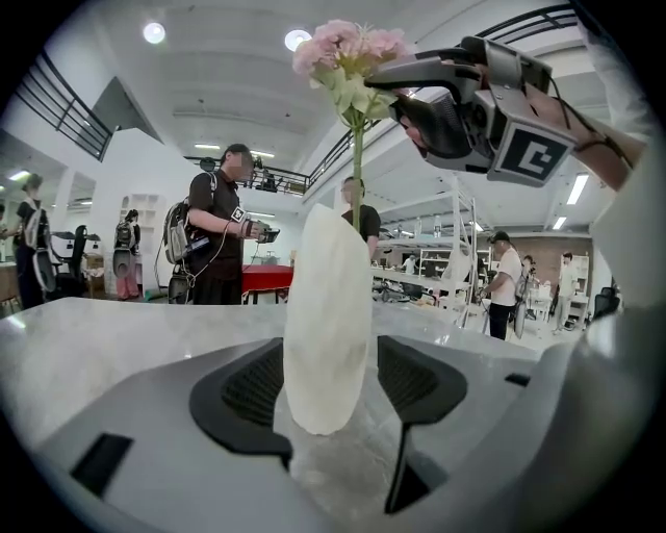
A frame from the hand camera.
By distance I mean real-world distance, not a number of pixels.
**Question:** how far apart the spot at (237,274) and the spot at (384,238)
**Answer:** 2.06 m

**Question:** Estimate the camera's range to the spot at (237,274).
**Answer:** 0.92 m

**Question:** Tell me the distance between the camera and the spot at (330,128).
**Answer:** 4.08 m

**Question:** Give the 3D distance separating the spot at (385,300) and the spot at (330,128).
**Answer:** 5.29 m

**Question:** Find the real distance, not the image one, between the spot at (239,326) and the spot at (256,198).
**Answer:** 4.78 m

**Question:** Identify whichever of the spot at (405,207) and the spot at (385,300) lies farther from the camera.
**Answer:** the spot at (385,300)

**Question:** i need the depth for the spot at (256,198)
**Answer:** 4.15 m

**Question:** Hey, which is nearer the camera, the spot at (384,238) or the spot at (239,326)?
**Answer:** the spot at (239,326)

